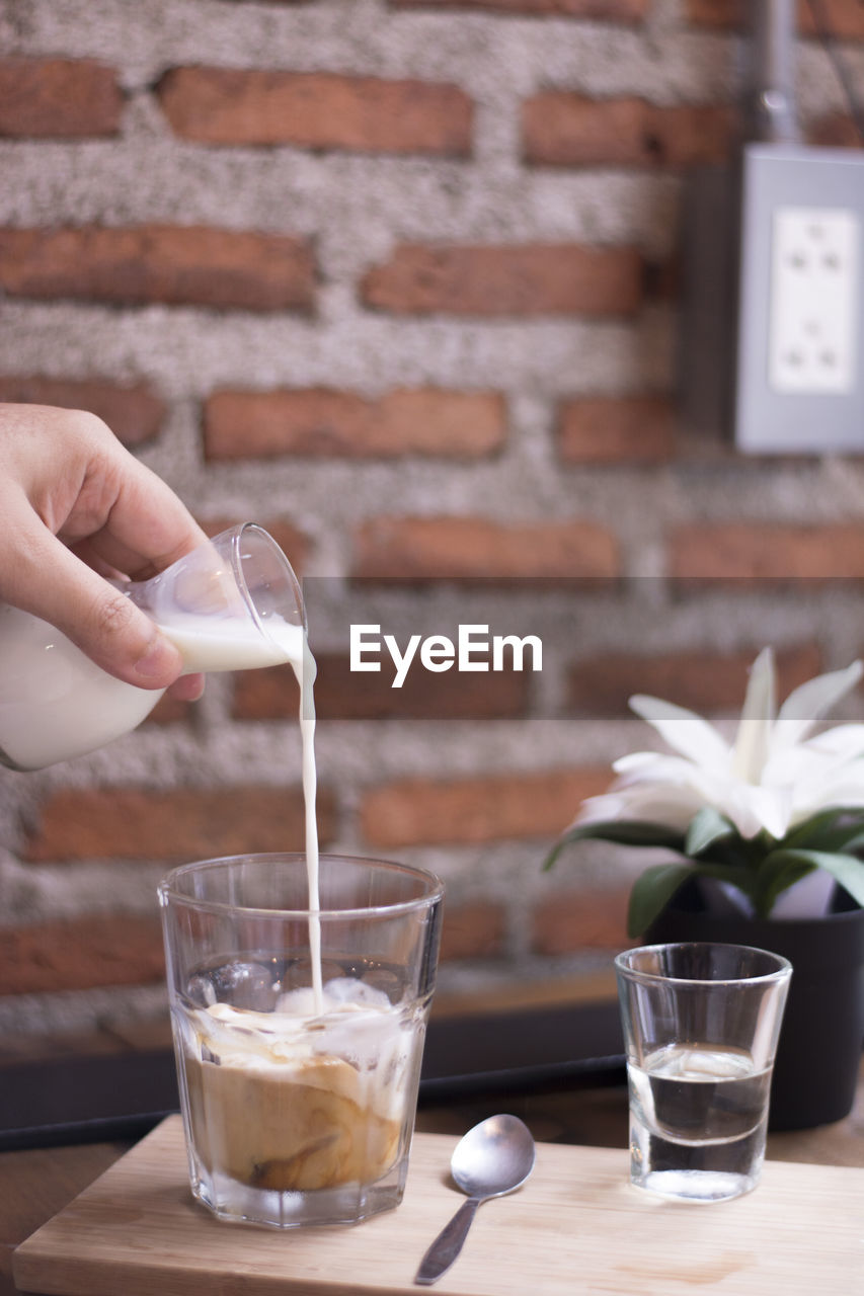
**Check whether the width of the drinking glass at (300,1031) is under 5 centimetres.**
No

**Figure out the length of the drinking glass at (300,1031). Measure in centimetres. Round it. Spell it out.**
Nine centimetres

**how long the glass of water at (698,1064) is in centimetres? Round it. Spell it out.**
Seven centimetres

